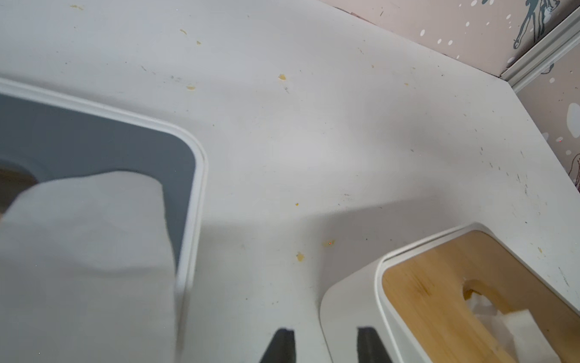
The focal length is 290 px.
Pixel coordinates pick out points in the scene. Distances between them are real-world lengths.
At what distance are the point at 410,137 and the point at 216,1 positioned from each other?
0.241 meters

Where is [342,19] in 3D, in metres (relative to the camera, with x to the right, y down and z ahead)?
(0.073, -0.207, 0.384)

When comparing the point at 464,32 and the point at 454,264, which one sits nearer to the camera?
the point at 454,264

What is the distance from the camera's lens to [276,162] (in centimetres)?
22.4

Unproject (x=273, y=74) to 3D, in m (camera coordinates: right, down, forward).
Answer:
(-0.014, -0.093, 0.272)

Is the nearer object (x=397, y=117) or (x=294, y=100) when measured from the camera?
(x=294, y=100)

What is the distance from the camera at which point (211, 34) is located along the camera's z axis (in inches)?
10.44

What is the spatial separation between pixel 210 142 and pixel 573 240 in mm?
489

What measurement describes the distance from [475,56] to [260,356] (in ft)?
2.210

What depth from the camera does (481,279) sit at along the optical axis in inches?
6.14

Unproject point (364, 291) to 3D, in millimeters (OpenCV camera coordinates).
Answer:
(38, 51, 141)

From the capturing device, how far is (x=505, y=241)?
293 mm

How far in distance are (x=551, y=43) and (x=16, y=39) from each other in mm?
810

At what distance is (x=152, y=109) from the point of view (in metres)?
0.206

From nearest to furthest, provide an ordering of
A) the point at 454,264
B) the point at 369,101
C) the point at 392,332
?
the point at 392,332 < the point at 454,264 < the point at 369,101

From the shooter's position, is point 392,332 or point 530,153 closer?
point 392,332

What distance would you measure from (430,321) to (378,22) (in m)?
0.464

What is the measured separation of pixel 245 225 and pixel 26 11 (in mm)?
188

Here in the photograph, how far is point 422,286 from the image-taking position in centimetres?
14.2

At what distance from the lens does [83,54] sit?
0.207 meters

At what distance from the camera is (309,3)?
36.6cm

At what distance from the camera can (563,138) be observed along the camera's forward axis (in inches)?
20.77

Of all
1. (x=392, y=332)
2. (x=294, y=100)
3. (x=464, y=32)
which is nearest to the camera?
(x=392, y=332)
